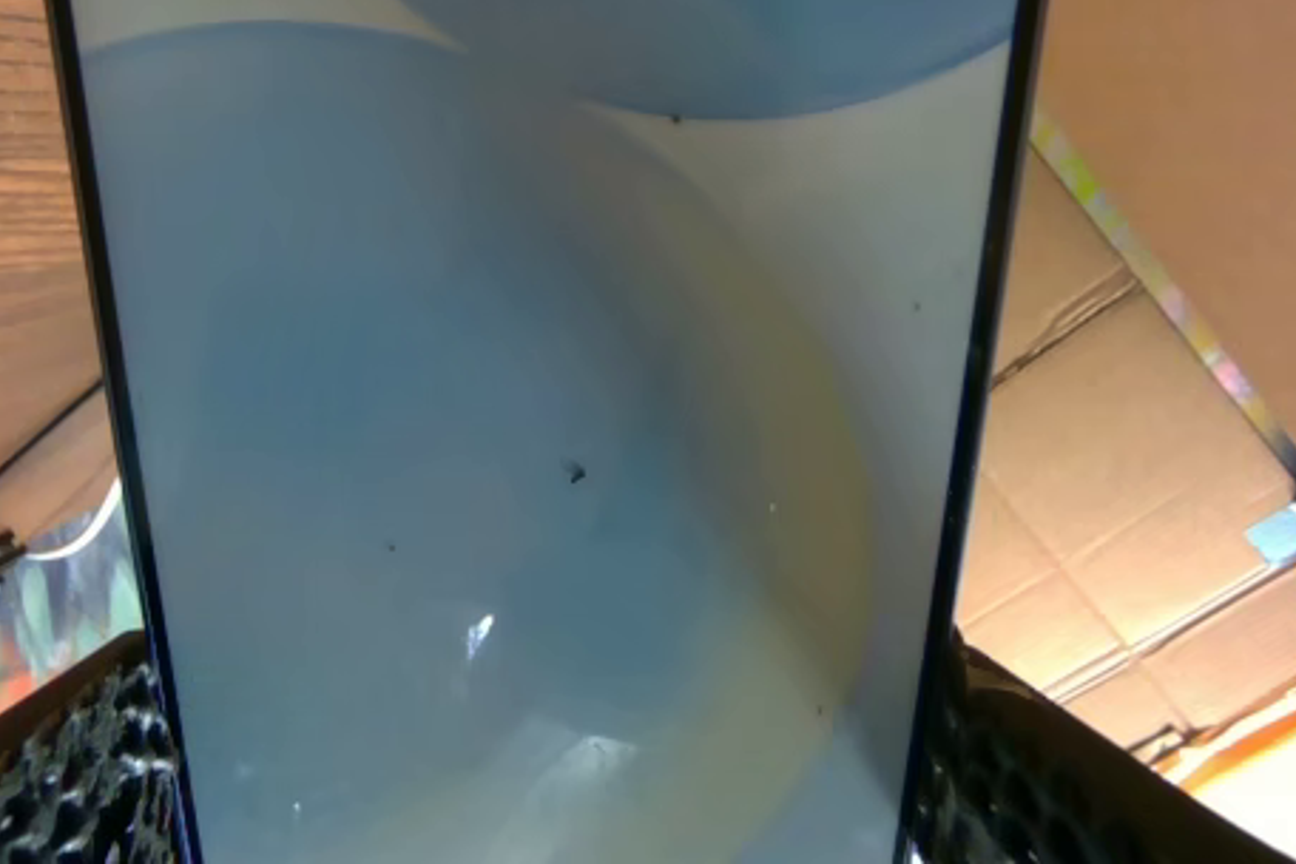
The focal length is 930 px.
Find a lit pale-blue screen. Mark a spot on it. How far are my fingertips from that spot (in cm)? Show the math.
Where the fingertips would meet: at (553, 680), depth ≈ 9.5 cm
Lit pale-blue screen: at (547, 382), depth ≈ 7.7 cm
Forward = object depth − fingertip depth = 7.7 − 9.5 = -1.8 cm
Right of the fingertips ≈ 0.0 cm
Down from the fingertips ≈ -3.1 cm
Total distance = √(forward² + right² + down²) = √((-1.8)² + 0.0² + (-3.1)²) = 3.6 cm
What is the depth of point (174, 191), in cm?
7.2
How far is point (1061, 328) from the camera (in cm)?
84.4
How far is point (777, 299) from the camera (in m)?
0.07
